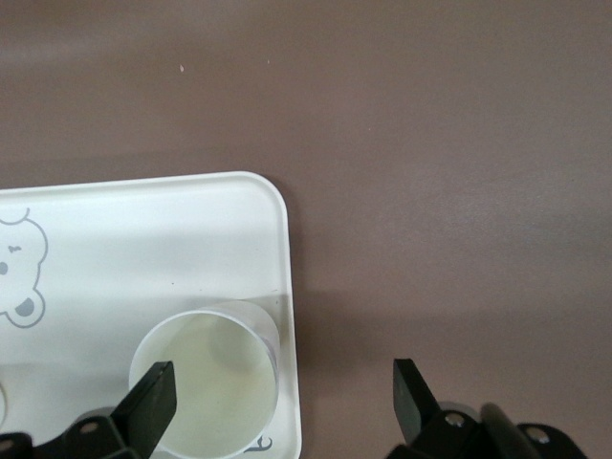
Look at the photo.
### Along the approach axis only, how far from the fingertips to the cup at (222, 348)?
Estimated 3.9 in.

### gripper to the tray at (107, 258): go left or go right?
Left, no doubt.

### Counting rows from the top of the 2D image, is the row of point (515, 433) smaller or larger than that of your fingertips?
The row number is larger for point (515, 433).

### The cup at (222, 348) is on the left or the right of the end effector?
Left, I think.

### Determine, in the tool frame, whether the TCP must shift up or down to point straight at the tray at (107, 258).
It's up in the gripper's frame.

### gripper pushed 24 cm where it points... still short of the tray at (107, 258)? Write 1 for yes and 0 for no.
0

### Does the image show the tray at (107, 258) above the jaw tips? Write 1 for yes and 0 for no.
1.

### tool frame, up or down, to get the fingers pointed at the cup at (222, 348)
Move the gripper down.

